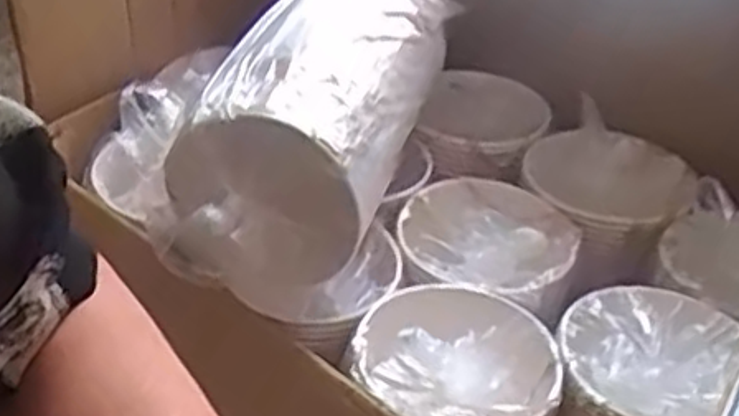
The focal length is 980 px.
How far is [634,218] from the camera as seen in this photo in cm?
97.7

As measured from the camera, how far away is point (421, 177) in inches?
39.12

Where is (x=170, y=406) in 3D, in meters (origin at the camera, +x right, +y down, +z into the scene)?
(-0.068, 0.068, 0.326)

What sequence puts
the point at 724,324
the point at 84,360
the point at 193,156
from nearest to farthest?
the point at 84,360, the point at 193,156, the point at 724,324

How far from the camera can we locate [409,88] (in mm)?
874

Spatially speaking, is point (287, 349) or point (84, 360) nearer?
point (84, 360)

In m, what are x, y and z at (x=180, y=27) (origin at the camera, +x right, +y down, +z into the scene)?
(-0.204, -0.195, 1.044)

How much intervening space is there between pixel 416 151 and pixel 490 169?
7.8 centimetres

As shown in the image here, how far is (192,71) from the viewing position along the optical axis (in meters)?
1.034

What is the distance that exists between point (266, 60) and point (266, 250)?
151mm

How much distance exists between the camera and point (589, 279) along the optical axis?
930 mm

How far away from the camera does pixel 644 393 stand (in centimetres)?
76.1

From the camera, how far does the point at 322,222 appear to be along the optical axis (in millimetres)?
758

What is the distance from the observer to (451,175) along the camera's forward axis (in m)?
1.034

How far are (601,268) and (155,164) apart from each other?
42.7 cm

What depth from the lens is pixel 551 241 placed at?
0.916 metres

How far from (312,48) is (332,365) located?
253mm

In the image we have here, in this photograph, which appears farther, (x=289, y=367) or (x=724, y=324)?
(x=724, y=324)

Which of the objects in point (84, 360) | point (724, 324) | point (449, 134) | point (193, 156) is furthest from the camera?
point (449, 134)

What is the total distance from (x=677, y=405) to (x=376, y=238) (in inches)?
11.49

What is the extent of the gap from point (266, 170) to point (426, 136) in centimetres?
30.2

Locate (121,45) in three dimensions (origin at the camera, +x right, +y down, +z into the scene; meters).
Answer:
(-0.262, -0.172, 1.014)

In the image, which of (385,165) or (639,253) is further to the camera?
(639,253)
